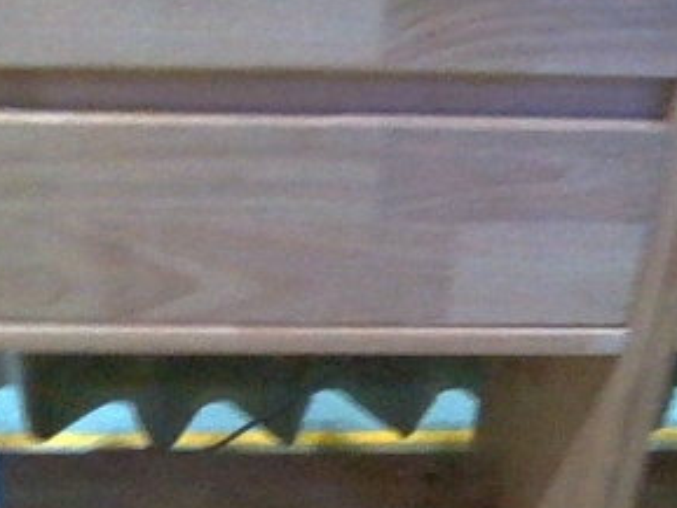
How far away from the viewer does the spot at pixel column 535, row 73 sit?
A: 22 cm B: 50 cm C: 33 cm D: 75 cm
B
Estimate the true distance between the spot at pixel column 338, row 45 and the spot at pixel column 425, row 223.
A: 7 cm B: 11 cm
B
Please tell me the depth of the spot at pixel column 155, row 235 as seen from the camera.
A: 52 cm B: 30 cm
A
